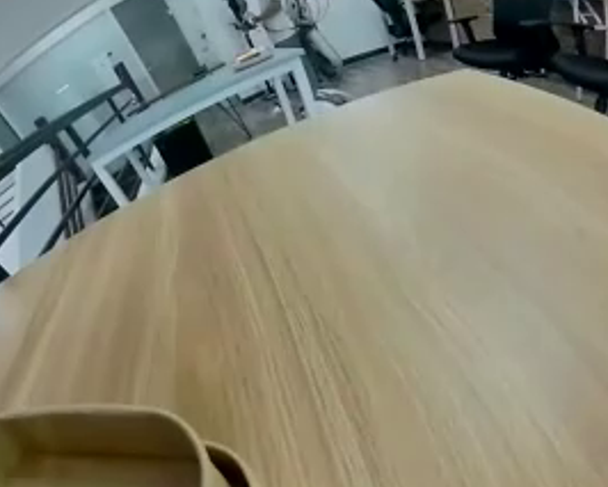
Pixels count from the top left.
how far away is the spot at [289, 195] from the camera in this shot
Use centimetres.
approximately 42.1 centimetres
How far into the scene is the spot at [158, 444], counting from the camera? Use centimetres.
approximately 11.1 centimetres
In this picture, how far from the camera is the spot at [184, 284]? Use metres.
approximately 0.332 metres
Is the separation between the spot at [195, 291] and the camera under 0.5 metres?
yes
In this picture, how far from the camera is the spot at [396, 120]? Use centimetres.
approximately 52.1 centimetres
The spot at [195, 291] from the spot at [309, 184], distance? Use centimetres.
approximately 19.2 centimetres
